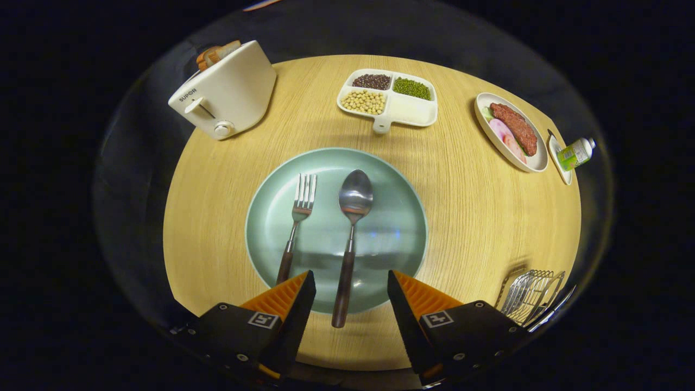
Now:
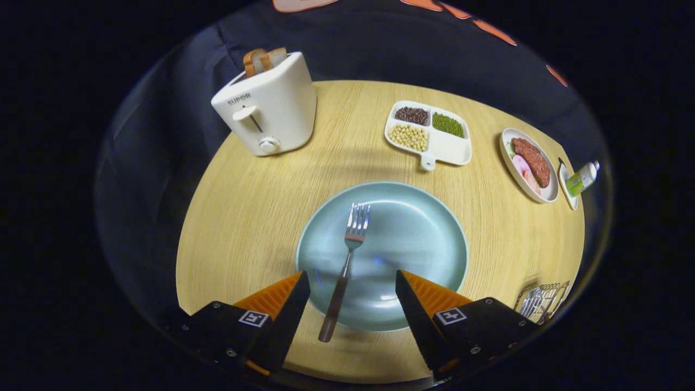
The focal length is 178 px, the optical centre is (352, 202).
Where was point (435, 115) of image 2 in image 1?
[398, 79]
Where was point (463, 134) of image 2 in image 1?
[430, 97]
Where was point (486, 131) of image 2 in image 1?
[459, 94]
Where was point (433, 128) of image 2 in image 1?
[393, 91]
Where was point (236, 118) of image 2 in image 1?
[187, 111]
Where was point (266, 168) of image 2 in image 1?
[226, 150]
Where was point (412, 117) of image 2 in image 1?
[371, 83]
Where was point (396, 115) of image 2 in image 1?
[354, 82]
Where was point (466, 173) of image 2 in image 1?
[432, 135]
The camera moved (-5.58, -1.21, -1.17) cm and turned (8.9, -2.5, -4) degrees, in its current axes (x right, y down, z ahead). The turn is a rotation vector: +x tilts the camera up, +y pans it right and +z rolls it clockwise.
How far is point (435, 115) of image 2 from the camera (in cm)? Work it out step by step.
In image 1: (398, 79)
Lens distortion: too large to triangulate
Depth by eye ≈ 29.6 cm
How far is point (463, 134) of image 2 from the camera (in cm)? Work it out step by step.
In image 1: (430, 97)
Lens distortion: too large to triangulate
Depth by eye ≈ 27.2 cm
